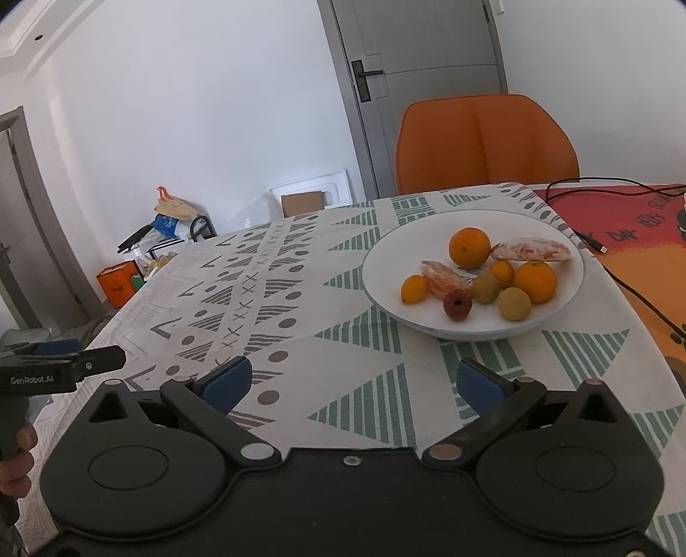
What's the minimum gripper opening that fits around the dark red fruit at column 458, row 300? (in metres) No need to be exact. Roughly 0.02 m.
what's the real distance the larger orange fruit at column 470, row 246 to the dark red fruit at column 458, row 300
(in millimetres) Approximately 73 mm.
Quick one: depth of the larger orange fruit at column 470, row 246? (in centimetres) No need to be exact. Approximately 29 cm.
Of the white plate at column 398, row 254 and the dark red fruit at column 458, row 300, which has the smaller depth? I'd say the dark red fruit.
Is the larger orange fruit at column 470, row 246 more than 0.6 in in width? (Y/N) Y
